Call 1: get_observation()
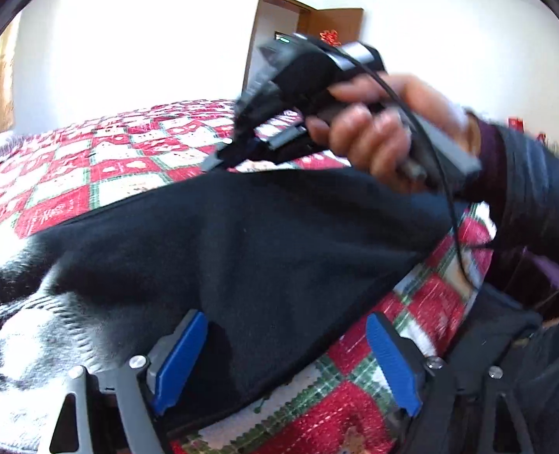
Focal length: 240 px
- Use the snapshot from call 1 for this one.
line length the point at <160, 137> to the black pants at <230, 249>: 44.1 centimeters
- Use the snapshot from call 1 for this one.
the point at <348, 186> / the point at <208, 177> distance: 14.6 centimeters
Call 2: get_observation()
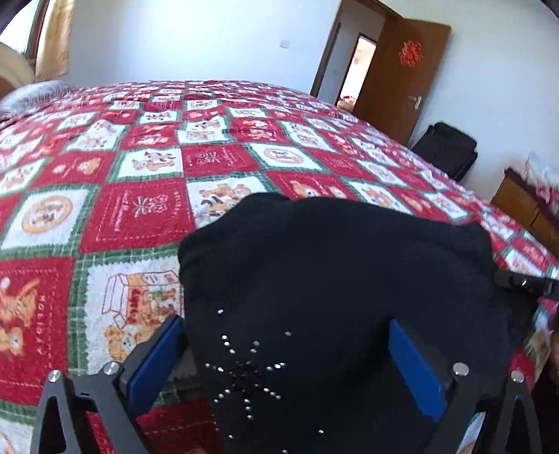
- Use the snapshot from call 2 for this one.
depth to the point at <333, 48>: 327.1 centimeters
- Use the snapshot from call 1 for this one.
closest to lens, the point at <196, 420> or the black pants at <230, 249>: the point at <196, 420>
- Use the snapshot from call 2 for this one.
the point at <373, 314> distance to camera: 10.3 centimeters
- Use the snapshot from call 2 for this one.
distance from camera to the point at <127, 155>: 23.8 centimeters
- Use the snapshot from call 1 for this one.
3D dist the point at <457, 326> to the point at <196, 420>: 24.8 centimeters
